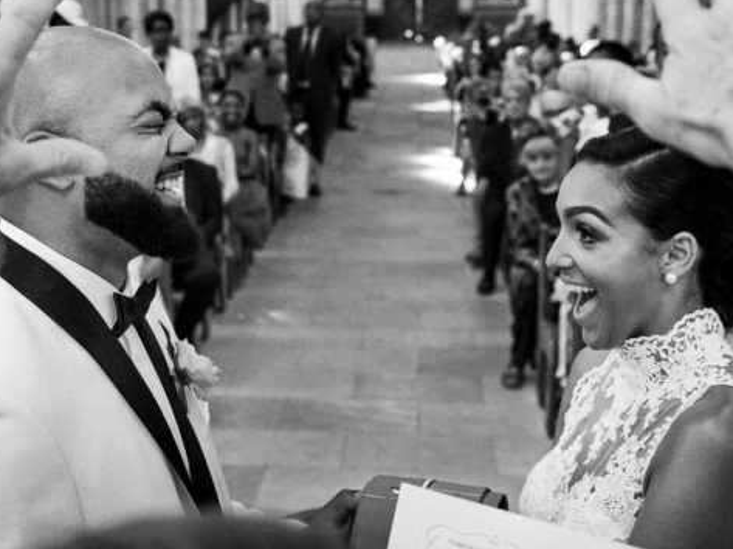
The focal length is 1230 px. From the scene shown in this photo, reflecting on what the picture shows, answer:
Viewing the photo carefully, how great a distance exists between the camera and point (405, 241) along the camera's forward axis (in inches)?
499

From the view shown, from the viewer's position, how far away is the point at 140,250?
244 cm

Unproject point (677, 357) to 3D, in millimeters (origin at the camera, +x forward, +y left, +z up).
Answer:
(2209, -557, -148)

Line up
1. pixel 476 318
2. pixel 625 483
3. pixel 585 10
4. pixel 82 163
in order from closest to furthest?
pixel 82 163
pixel 625 483
pixel 476 318
pixel 585 10

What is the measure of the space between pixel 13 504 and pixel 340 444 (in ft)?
17.0

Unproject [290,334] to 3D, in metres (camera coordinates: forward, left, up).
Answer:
(9.39, 0.58, -0.46)

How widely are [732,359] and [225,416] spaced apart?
18.5 ft

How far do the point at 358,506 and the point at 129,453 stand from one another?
0.47 metres

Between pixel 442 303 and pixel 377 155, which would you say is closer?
pixel 442 303

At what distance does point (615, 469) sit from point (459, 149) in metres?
14.9

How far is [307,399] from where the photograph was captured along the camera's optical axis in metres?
7.90

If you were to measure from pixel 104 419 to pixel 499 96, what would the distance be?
11.7 m

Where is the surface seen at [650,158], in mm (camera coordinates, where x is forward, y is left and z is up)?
(2188, -504, 205)

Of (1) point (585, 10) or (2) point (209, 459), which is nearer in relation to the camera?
(2) point (209, 459)

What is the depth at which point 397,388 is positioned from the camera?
8091 mm

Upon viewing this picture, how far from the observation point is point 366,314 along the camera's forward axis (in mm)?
9966

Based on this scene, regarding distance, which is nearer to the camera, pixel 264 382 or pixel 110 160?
pixel 110 160

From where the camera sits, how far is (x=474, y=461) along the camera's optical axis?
6780mm

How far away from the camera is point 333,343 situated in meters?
9.16

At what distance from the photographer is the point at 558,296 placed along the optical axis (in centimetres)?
248

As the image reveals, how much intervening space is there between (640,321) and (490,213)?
26.0 ft

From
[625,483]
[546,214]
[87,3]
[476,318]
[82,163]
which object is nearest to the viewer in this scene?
[82,163]

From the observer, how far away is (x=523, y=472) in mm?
6684
